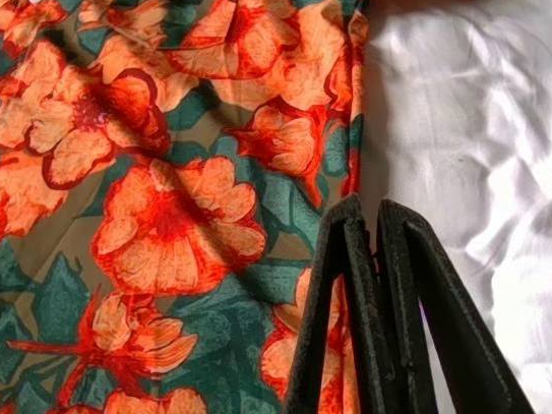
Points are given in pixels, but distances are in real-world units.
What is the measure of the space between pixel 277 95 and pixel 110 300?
0.174 metres

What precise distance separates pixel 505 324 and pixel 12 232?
28.3 cm

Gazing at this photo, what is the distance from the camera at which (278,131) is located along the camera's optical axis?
0.416m

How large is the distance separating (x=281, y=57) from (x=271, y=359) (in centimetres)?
21.8

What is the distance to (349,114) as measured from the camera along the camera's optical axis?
0.397 meters

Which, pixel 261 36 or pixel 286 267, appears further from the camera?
pixel 261 36

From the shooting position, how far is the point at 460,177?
37.8 centimetres

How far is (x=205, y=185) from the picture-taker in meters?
0.391

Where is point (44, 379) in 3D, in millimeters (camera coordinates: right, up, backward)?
(-116, -87, -334)

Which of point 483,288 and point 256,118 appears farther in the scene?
point 256,118

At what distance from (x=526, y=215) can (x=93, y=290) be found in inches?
9.47

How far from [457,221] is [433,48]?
0.137 metres

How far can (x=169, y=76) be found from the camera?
44.5cm

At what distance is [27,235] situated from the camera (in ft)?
1.284

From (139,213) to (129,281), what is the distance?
0.146 ft

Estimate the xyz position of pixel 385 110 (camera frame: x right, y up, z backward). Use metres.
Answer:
(0.070, 0.061, -0.412)

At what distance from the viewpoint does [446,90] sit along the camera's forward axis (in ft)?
1.370

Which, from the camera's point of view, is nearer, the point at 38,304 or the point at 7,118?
the point at 38,304

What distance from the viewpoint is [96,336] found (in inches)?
13.58

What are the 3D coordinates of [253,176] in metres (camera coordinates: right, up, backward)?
(-0.012, 0.018, -0.386)

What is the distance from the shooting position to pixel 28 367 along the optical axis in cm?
33.8
